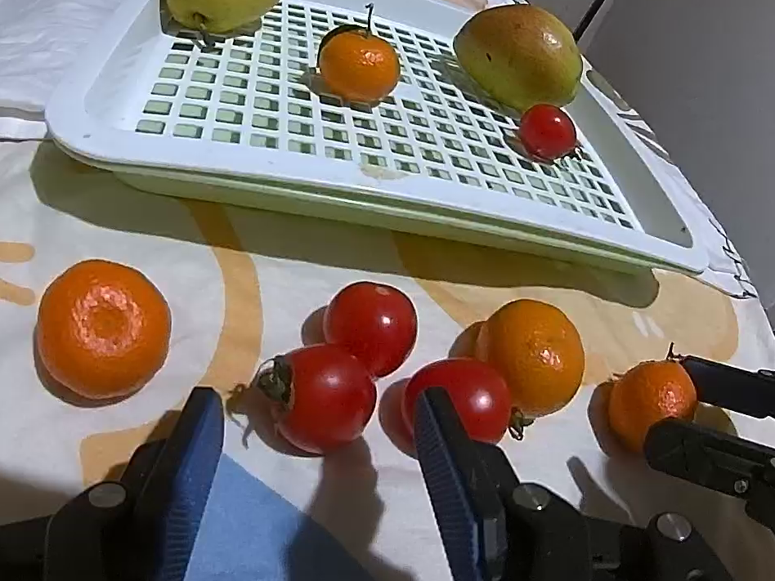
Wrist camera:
camera proximity the big tangerine located at [535, 355] vs the ribbed tangerine located at [102, 328]: ribbed tangerine
the stemmed tomato width (real) (centimetres): 3
the stemmed tomato located at [323, 398] distance from the big tangerine located at [535, 355] (centimetres): 7
